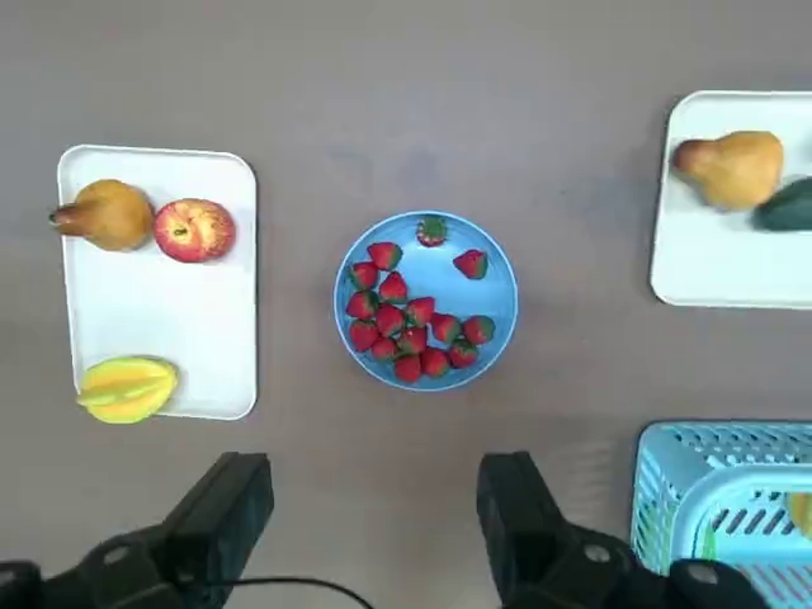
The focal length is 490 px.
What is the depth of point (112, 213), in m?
0.49
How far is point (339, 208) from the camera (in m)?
0.54
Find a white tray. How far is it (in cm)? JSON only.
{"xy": [136, 303], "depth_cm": 56.9}
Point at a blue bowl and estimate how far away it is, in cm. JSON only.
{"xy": [429, 273], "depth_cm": 54.3}
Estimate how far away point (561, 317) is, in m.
0.55
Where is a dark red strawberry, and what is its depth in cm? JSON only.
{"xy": [421, 307], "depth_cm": 52.6}
